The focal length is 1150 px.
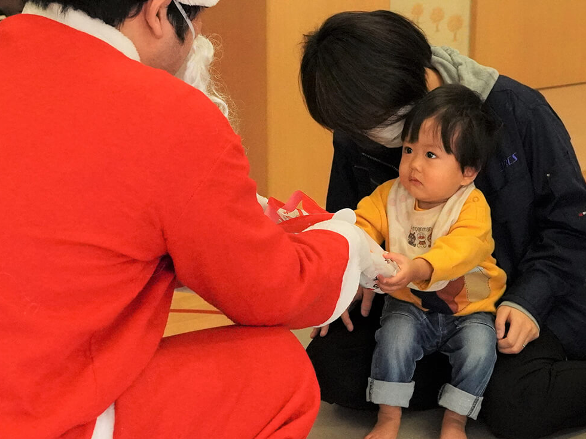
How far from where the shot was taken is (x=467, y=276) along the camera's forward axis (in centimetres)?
216

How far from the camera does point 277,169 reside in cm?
318

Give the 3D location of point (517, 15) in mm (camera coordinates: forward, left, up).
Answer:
(4731, -932, 847)

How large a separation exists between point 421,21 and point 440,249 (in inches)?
102

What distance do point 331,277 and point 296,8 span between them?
152cm

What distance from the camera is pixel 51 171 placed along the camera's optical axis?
4.47ft

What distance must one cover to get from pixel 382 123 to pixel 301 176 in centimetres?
121

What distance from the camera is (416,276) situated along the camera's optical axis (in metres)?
2.02

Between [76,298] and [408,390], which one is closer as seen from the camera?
[76,298]

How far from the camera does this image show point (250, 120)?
10.5ft

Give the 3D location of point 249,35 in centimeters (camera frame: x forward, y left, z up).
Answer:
(312, 12, 50)

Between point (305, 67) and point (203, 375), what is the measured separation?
65 centimetres

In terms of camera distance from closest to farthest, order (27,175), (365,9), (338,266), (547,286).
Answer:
(27,175) → (338,266) → (547,286) → (365,9)

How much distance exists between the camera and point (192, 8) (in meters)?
1.58

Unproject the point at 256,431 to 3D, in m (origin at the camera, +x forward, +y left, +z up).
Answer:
(1.62, 0.05, -0.30)

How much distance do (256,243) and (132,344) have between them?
20 centimetres

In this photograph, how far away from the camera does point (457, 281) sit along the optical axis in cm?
214

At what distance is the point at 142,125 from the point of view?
139 cm

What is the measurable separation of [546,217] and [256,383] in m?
0.78

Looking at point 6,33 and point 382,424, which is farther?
point 382,424

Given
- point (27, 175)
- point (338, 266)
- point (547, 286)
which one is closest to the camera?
point (27, 175)

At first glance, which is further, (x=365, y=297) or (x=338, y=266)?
(x=365, y=297)

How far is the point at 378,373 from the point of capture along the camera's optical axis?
2187 millimetres
